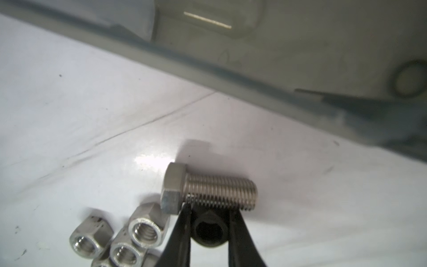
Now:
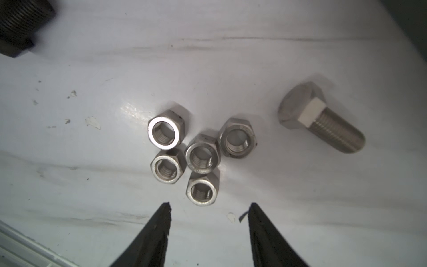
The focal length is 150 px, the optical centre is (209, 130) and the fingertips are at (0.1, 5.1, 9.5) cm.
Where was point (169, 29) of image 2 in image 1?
[54, 154]
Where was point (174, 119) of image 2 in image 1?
[88, 230]
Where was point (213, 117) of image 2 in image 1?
[125, 209]
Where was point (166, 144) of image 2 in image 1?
[93, 253]
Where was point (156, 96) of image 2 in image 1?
[74, 209]
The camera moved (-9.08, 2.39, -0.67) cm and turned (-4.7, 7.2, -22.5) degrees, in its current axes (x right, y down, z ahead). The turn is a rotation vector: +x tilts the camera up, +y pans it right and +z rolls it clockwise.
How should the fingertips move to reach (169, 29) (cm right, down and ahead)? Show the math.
In image 1: (54, 154)
Lens distortion: small
Without the rotation = (54, 154) rotated by (4.7, -7.2, 22.5) degrees = (14, 69)
Disparity in x = 14 - 169 = -155 px
Pixels from centre = 14 - 209 = -195 px
Depth = (focal length * move right - pixels from centre * move ahead) / disparity = (150 * (-9.08) - (-195) * (-0.67)) / (-155) = (-1362 - 130.65) / (-155) = -1492.65 / (-155) = 9.6 cm
Right of the camera ~ -2.6 cm
Down from the camera ~ -6.0 cm
From the fingertips = (right, down, depth) - fingertips = (-2.6, -6.0, 9.6) - (0.1, 5.1, 9.5) = (-2.7, -11.1, 0.1) cm
Between the fingers? no
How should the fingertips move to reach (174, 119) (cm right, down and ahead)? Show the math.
In image 1: (88, 230)
Lens distortion: small
Without the rotation = (88, 230) rotated by (4.7, -7.2, 22.5) degrees = (28, 164)
Disparity in x = 28 - 174 = -146 px
Pixels from centre = 28 - 209 = -181 px
Depth = (focal length * move right - pixels from centre * move ahead) / disparity = (150 * (-9.08) - (-181) * (-0.67)) / (-146) = (-1362 - 121.27) / (-146) = -1483.27 / (-146) = 10.2 cm
Right of the camera = (x - centre x) * depth / focal length = (174 - 209) * 10.2 / 150 = -2.4 cm
Down from the camera = (y - centre y) * depth / focal length = (119 - 130) * 10.2 / 150 = -0.7 cm
From the fingertips = (right, down, depth) - fingertips = (-2.4, -0.7, 10.2) - (0.1, 5.1, 9.5) = (-2.5, -5.8, 0.7) cm
Between the fingers? no
